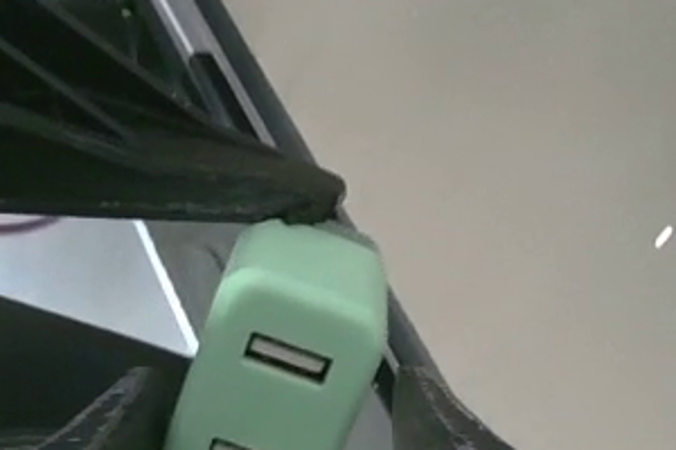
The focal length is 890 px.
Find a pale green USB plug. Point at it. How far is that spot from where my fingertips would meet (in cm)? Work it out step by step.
Where the fingertips would meet: at (279, 386), depth ≈ 14.9 cm
Pale green USB plug: at (294, 336), depth ≈ 12.6 cm
Ahead = object depth − fingertip depth = 12.6 − 14.9 = -2.3 cm
Right of the fingertips ≈ 0.3 cm
Down from the fingertips ≈ -1.0 cm
Distance = √(ahead² + right² + down²) = √((-2.3)² + 0.3² + (-1.0)²) = 2.5 cm
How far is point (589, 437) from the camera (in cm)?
31.3
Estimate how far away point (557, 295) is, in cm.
31.6
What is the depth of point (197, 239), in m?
0.506
